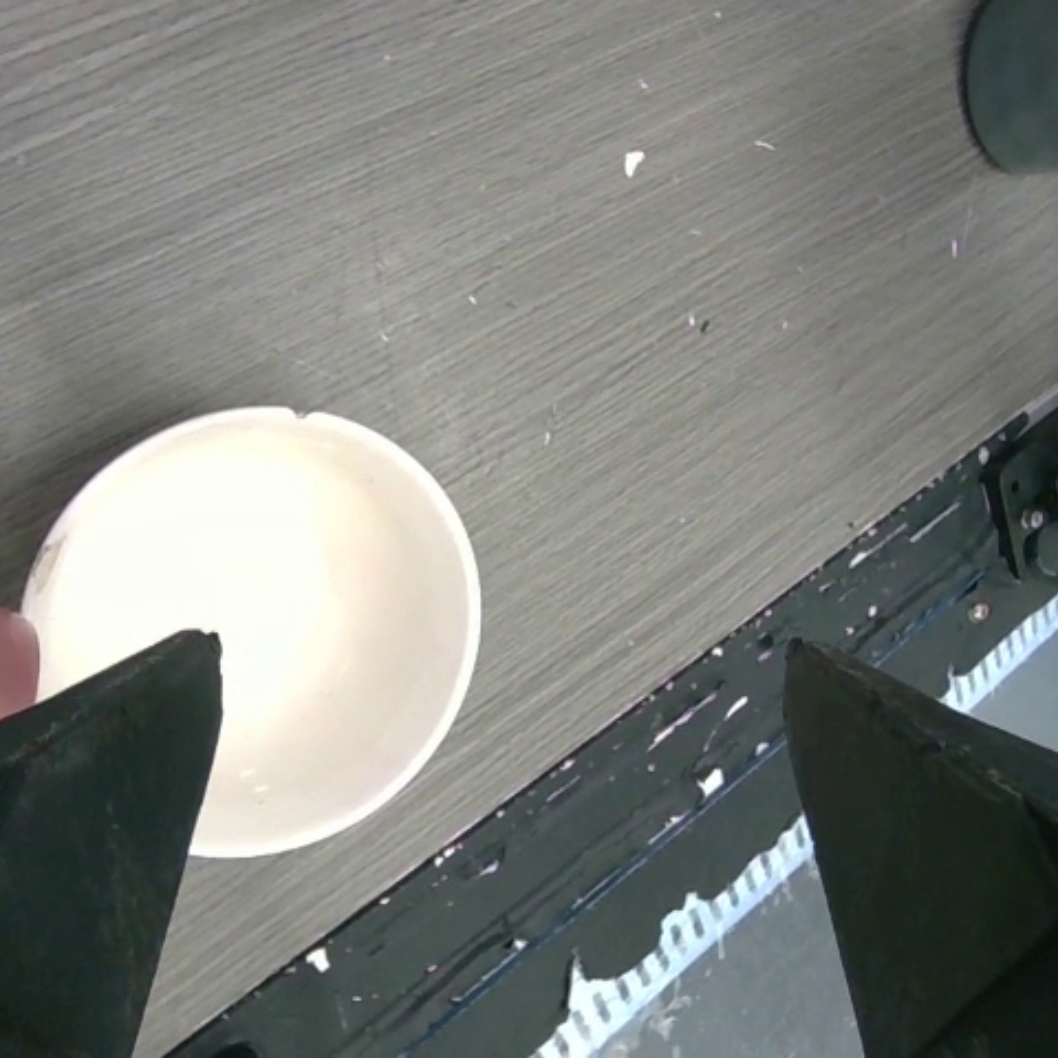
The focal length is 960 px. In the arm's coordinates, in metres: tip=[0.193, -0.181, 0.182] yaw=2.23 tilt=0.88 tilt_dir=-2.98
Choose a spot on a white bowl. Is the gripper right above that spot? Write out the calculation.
White bowl: pixel (265, 530)
Spot straight below the gripper: (247, 540)
Gap right in the picture ≈ 0.005 m
Gap up in the picture ≈ 0.003 m
Picture right, in the arm's axes = (cos(yaw), sin(yaw)) = (cos(2.23), sin(2.23)) = (-0.612, 0.790)
Picture up, in the arm's axes = (-sin(yaw), cos(yaw)) = (-0.790, -0.612)
Move = gap right × picture right + gap up × picture up = 0.005 × (-0.612, 0.790) + 0.003 × (-0.790, -0.612) = (-0.005, 0.002) m
New position = tip + move = (0.193, -0.181) + (-0.005, 0.002) = (0.188, -0.179) m
Length of the move = √((-0.005)² + 0.002²) = 0.005 m
Lined up (within 0.02 m)? 0.005 < 0.02, so yes
